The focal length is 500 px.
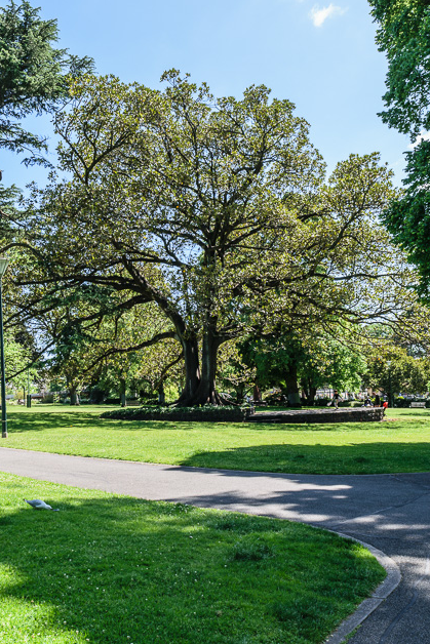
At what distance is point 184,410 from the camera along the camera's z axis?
91.7 feet

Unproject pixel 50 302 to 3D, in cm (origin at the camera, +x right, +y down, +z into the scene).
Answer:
(-858, -104, 2618)

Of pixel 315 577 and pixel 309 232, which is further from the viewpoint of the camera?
pixel 309 232

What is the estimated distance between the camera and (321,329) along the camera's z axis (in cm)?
2908

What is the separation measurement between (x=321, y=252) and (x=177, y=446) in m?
15.8

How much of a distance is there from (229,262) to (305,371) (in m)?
21.2

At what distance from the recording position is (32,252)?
2772 centimetres

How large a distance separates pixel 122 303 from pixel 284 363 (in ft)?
58.8

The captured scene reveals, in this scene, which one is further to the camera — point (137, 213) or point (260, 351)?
point (260, 351)

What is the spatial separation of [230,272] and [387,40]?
38.0 ft

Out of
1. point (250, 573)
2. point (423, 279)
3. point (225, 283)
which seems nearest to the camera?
point (250, 573)

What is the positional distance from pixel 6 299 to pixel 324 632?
27735mm

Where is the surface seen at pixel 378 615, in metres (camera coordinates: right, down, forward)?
(1.46, 2.64, 4.46)

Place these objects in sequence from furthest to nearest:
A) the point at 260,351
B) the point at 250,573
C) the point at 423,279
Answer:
1. the point at 260,351
2. the point at 423,279
3. the point at 250,573

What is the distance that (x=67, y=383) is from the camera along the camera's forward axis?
34674mm

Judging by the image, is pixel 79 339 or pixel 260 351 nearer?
pixel 79 339

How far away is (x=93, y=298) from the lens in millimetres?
25543

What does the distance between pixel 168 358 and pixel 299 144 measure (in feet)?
58.1

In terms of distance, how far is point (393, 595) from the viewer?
16.0 feet

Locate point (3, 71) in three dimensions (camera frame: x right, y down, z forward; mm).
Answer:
(-9881, -11718, 23646)

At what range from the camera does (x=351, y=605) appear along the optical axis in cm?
460

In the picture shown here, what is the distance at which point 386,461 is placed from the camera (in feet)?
42.7

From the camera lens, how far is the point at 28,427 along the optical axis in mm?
24335
